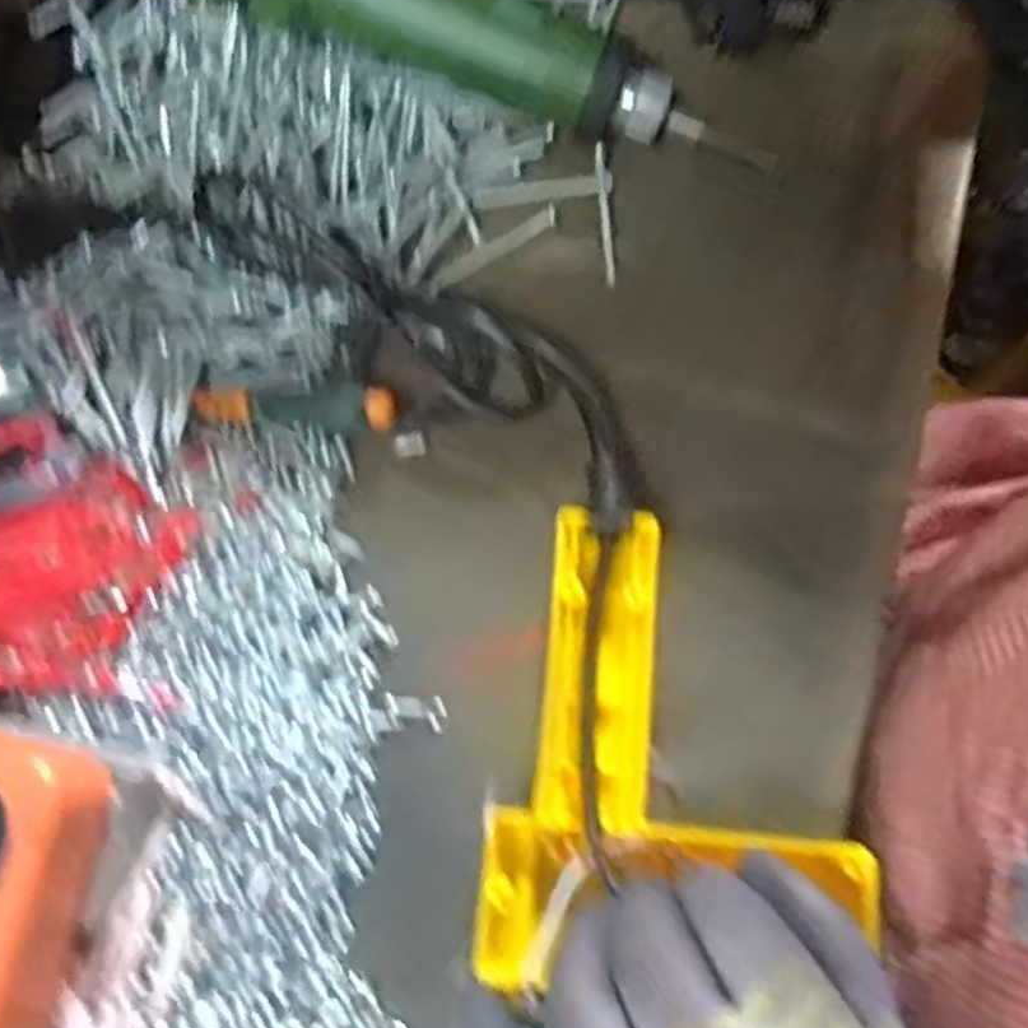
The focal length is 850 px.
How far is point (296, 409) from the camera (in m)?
0.30
